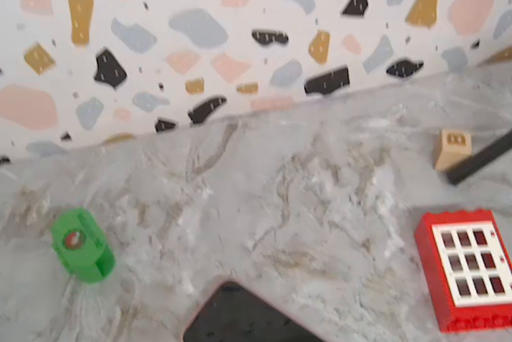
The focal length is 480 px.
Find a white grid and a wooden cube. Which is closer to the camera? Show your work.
White grid: pixel (476, 267), depth ≈ 41.0 cm
Wooden cube: pixel (457, 144), depth ≈ 48.7 cm
Depths: 41.0 < 48.7
Answer: white grid
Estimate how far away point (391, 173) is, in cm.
50.6
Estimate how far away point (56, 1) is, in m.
0.421
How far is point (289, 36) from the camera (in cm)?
51.8
